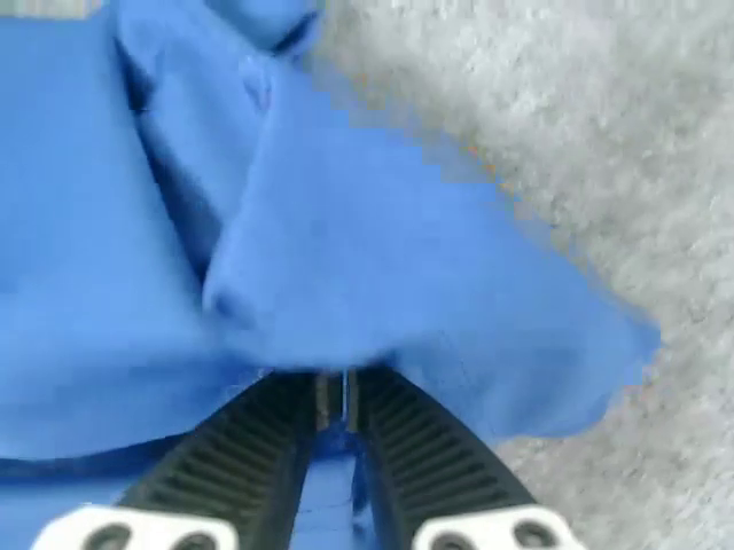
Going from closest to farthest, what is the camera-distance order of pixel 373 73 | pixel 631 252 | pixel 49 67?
pixel 49 67, pixel 373 73, pixel 631 252

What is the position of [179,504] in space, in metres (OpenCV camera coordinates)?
(-0.030, 0.035, 0.079)

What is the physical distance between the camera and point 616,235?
0.160 m

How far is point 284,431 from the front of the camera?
0.100 m

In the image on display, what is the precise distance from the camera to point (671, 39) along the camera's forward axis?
14.8 centimetres

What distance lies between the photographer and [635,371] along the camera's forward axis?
17.2 centimetres

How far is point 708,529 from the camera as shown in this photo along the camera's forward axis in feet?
0.633

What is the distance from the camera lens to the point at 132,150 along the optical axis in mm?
121

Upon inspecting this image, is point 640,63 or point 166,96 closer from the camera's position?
point 166,96

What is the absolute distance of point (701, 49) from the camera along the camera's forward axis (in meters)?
0.150

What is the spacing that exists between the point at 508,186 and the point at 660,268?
58 millimetres

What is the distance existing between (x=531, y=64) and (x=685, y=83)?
0.158 feet

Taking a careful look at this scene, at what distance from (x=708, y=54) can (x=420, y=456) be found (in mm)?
144

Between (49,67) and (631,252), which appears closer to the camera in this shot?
(49,67)

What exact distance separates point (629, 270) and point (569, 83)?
0.061m

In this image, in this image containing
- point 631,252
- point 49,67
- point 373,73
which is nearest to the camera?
point 49,67

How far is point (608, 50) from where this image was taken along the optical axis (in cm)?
14.6

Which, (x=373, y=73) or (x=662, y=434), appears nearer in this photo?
(x=373, y=73)

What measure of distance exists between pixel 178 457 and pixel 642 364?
0.147 meters

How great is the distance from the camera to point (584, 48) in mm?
145

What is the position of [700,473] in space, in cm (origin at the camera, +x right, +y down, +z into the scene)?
(11.6, 7.1, 18.6)

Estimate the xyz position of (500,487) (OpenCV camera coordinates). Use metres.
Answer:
(0.020, 0.035, 0.085)

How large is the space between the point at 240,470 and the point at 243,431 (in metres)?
0.011
